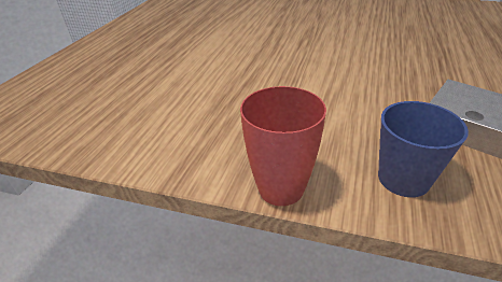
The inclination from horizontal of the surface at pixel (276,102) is 87°.
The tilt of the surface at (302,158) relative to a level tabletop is 84°.
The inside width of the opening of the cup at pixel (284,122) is 7.6 centimeters.
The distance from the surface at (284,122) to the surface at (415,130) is 15.2 centimeters.
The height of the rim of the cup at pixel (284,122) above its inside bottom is 10.2 centimeters.
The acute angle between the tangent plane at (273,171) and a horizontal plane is 83°.
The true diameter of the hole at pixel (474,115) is 2.2 centimeters.
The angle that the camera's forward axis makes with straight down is 52°.
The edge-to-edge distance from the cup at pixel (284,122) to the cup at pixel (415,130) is 6.4 centimeters.
